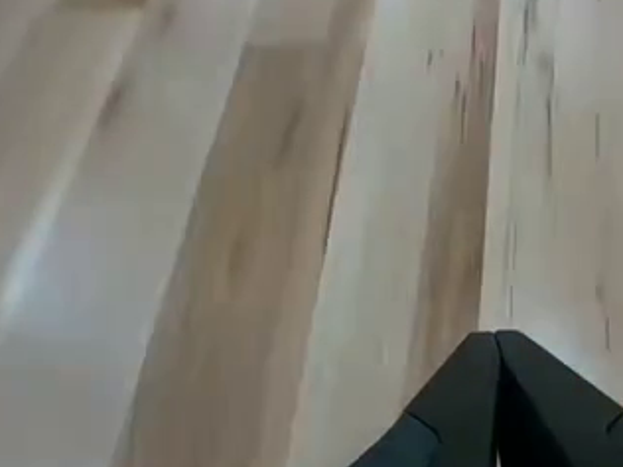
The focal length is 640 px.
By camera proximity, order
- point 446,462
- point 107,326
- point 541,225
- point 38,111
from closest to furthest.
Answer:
point 446,462 → point 541,225 → point 107,326 → point 38,111

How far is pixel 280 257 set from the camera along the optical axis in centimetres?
18.4

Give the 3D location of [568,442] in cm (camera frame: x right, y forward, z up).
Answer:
(2.7, 6.2, -2.2)

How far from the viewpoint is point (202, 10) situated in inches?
9.71

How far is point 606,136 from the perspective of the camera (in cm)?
17.5

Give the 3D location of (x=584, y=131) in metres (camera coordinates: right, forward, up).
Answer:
(0.080, 0.178, 0.031)

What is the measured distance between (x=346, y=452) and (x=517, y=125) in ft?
0.346

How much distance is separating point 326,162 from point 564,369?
0.409ft

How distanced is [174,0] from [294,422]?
169 mm

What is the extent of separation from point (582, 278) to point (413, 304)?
0.147 ft

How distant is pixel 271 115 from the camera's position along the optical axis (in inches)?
8.34

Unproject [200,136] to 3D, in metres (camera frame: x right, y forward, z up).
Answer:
(-0.034, 0.215, 0.031)

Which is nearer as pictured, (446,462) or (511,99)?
(446,462)

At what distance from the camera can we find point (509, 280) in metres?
0.161

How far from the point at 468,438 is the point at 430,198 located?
4.78 inches

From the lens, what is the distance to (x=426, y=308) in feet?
0.538

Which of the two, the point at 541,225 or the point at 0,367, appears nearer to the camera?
the point at 541,225

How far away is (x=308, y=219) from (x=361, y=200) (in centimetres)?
1.6

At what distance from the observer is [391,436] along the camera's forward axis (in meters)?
0.067

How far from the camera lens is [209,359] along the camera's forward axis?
174mm

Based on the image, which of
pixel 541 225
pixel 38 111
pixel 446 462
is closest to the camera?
pixel 446 462

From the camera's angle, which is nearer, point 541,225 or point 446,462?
point 446,462

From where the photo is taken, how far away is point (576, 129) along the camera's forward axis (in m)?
0.179
